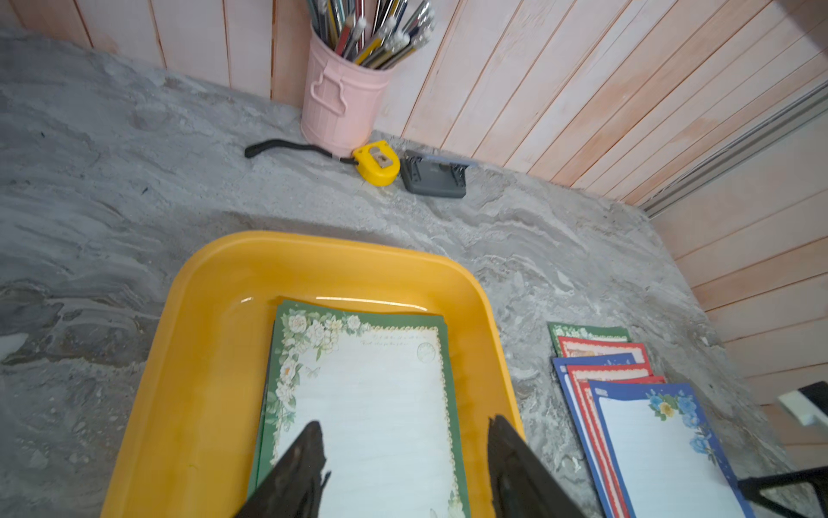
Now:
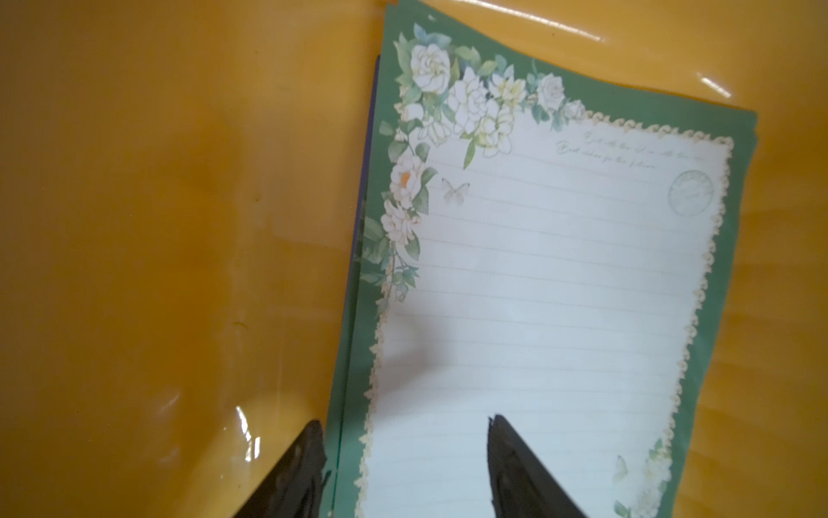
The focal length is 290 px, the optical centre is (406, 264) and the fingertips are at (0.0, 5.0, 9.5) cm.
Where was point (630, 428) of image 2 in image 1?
[433, 487]
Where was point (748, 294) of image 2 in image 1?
[463, 393]
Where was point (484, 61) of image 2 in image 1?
[321, 316]
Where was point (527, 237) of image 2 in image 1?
[352, 386]
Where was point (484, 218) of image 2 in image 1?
[329, 381]
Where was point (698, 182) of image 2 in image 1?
[427, 347]
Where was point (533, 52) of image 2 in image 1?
[344, 308]
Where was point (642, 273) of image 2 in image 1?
[413, 393]
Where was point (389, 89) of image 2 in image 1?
[279, 334]
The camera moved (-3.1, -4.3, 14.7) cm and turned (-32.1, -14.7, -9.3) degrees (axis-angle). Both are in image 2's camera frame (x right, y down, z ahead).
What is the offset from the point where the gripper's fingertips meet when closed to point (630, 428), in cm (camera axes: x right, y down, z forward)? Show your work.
In image 1: (433, 487)
Lens distortion: small
Corrected for the turn = (433, 487) rotated by (32.1, 14.7, 9.3) degrees = (480, 302)
Disparity in x = 480 - 630 = -150 px
Pixels from centre = 480 - 406 = 74 px
Depth = (focal length × move right - pixels from centre × move ahead) / disparity = (290 × (-3.1) - 74 × 14.7) / (-150) = (-899 - 1087.8) / (-150) = -1986.8 / (-150) = 13.2 cm
Right of the camera ≈ 10.2 cm
Down from the camera ≈ 6.9 cm
From the fingertips = (right, down, depth) - fingertips = (10.2, 6.9, 13.2) - (0.0, 5.0, 9.5) = (10.2, 1.9, 3.7) cm
Between the fingers? no
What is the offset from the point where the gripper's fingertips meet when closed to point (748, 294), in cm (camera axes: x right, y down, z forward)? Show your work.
In image 1: (463, 393)
Lens distortion: small
Corrected for the turn = (463, 393) rotated by (32.1, 14.7, 9.3) degrees = (530, 239)
Disparity in x = 530 - 748 = -218 px
Pixels from centre = 530 - 406 = 124 px
Depth = (focal length × move right - pixels from centre × move ahead) / disparity = (290 × (-3.1) - 124 × 14.7) / (-218) = (-899 - 1822.8) / (-218) = -2721.8 / (-218) = 12.5 cm
Right of the camera = (x - centre x) × depth / focal length = (748 - 406) × 12.5 / 290 = 14.7 cm
Down from the camera = (y - centre y) × depth / focal length = (294 - 264) × 12.5 / 290 = 1.3 cm
From the fingertips = (right, down, depth) - fingertips = (14.7, 1.3, 12.5) - (0.0, 5.0, 9.5) = (14.7, -3.7, 3.0) cm
Between the fingers? no
